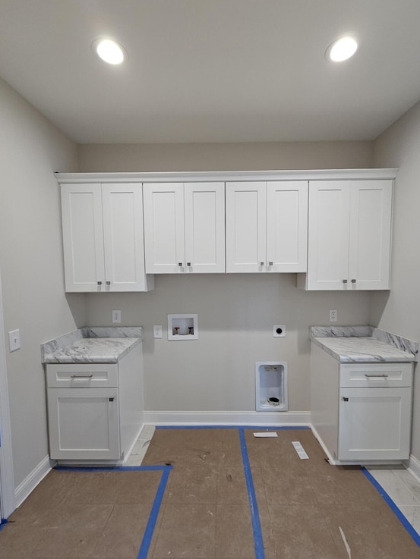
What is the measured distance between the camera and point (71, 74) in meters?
1.68

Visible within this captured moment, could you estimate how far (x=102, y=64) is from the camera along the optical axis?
1604 mm

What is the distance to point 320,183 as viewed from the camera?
224 centimetres

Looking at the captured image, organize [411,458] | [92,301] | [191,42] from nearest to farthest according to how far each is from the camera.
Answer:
1. [191,42]
2. [411,458]
3. [92,301]

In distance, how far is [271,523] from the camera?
5.04 feet

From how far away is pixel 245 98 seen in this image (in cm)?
192

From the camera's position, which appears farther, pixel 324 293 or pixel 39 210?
pixel 324 293

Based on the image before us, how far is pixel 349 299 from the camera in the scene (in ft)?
8.39

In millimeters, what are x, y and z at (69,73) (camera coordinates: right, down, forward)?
(-890, -1302, 1676)

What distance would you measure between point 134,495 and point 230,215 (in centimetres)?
225

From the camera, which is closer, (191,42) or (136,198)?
(191,42)

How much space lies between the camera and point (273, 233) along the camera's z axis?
2.27m

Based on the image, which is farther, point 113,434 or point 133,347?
point 133,347

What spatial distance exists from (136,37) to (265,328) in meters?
2.36

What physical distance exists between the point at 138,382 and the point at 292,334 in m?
1.62

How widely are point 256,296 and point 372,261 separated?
1079 mm

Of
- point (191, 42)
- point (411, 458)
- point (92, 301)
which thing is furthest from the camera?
point (92, 301)

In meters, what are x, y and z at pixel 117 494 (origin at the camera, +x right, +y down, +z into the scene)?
(-0.65, 1.52, 1.78)

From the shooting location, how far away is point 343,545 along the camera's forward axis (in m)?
1.41

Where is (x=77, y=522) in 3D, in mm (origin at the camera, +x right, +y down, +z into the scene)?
(-826, 1525, 1578)

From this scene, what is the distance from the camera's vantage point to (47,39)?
56.4 inches

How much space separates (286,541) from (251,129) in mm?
2981

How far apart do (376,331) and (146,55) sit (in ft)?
9.23
